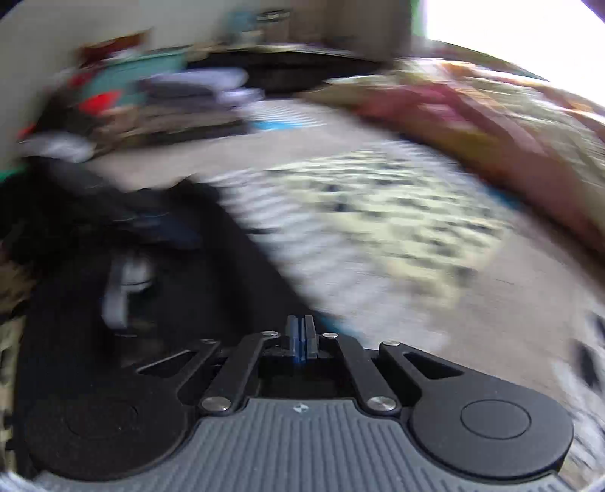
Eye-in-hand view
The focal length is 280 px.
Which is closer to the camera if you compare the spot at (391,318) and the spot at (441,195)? the spot at (391,318)
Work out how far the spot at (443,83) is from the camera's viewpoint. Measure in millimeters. 578mm
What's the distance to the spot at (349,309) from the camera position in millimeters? 208mm
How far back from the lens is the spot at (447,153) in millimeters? 536mm
